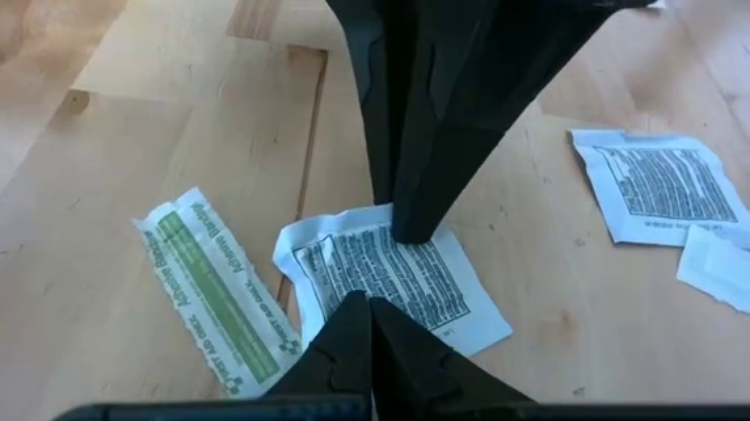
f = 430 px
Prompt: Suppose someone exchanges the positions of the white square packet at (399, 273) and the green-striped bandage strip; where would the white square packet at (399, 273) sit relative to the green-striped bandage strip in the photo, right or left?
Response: left

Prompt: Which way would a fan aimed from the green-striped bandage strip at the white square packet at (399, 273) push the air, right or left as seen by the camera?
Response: right

